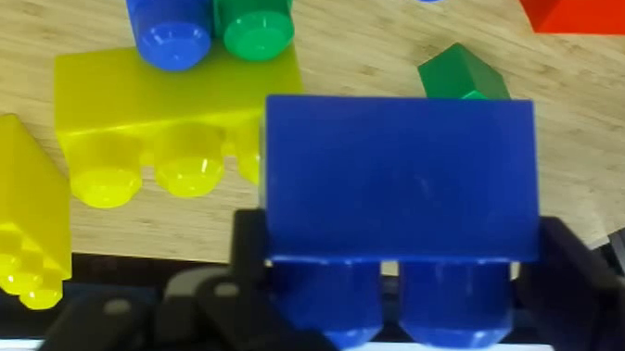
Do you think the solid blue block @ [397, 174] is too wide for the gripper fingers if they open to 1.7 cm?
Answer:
Yes.
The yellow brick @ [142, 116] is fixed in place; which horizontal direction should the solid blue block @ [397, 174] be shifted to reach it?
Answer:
Left.
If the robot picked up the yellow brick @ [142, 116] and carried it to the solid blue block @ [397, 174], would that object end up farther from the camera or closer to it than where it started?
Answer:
Closer.
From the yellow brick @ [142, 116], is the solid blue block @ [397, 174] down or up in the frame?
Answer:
Down.
